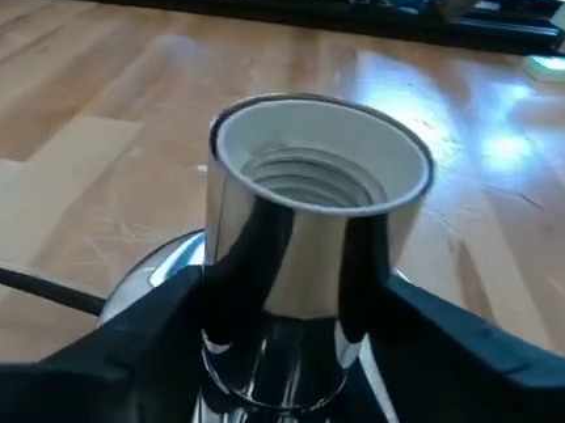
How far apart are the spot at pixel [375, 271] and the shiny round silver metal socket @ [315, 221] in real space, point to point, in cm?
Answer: Around 1.8 cm, point to point.
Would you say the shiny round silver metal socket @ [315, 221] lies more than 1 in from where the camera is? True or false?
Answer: true
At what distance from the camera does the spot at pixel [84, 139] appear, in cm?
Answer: Depth: 21.3 cm.
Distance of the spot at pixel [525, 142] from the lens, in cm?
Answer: The spot at pixel [525, 142] sits about 27.4 cm away.
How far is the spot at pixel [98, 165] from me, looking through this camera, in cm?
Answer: That's 19.7 cm.
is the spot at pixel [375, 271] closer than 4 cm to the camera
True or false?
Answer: false
